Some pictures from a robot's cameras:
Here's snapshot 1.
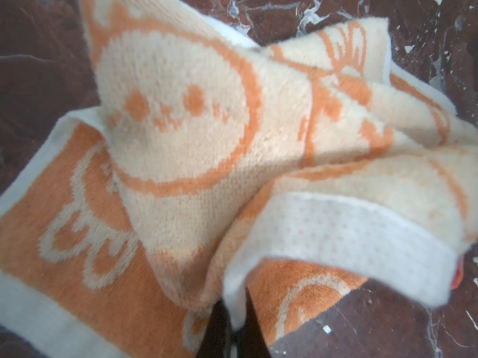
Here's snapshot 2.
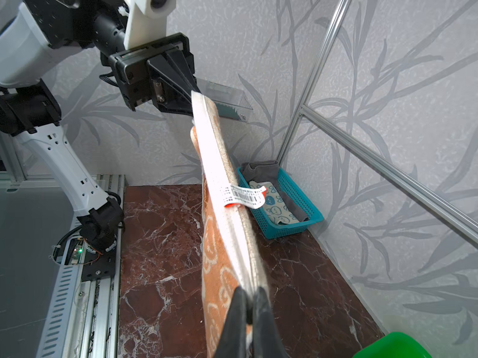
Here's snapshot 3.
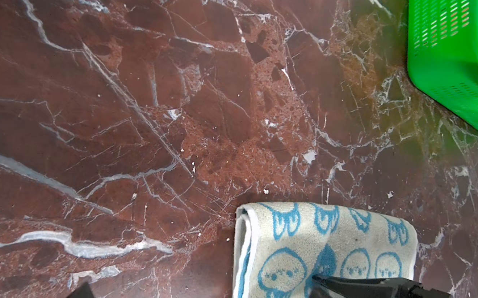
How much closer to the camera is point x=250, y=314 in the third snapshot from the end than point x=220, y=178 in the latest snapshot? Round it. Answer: 17 centimeters
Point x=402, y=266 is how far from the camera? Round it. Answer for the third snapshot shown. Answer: Approximately 34 centimeters
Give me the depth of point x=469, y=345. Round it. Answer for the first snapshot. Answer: Approximately 13 centimeters
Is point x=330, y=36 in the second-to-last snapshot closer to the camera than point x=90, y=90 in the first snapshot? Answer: No
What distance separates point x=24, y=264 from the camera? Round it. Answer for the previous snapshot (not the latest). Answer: Approximately 51 centimeters
